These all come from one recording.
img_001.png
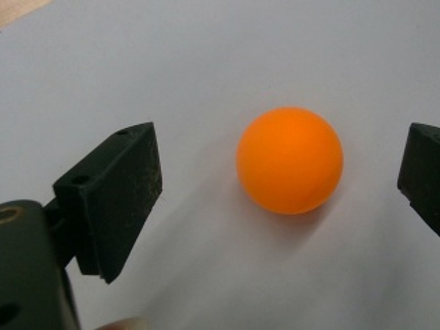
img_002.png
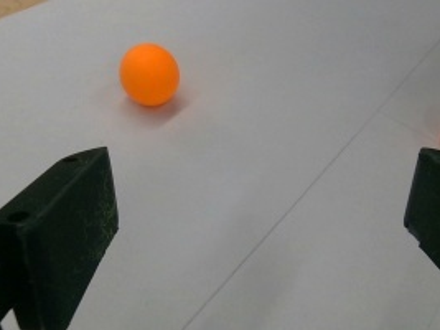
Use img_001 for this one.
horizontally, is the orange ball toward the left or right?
right
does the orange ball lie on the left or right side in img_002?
left
